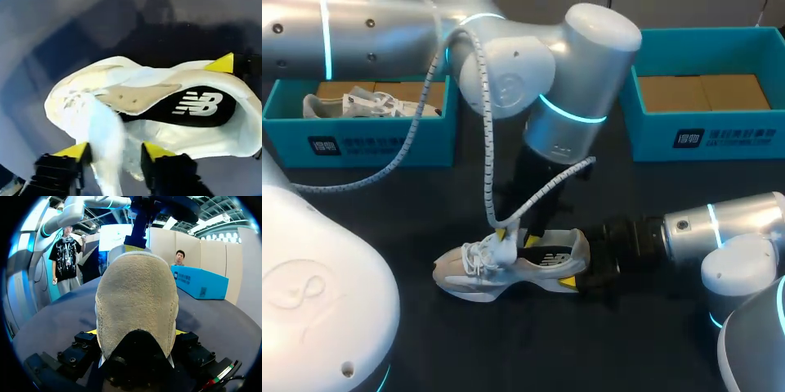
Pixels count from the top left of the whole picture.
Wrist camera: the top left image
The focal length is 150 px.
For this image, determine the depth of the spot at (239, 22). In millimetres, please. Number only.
159
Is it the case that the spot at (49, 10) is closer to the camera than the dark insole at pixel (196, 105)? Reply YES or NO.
NO
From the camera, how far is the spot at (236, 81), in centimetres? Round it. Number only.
11
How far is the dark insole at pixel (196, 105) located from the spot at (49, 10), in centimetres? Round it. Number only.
28
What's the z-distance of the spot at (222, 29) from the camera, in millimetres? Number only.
170
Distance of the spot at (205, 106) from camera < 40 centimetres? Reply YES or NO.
YES
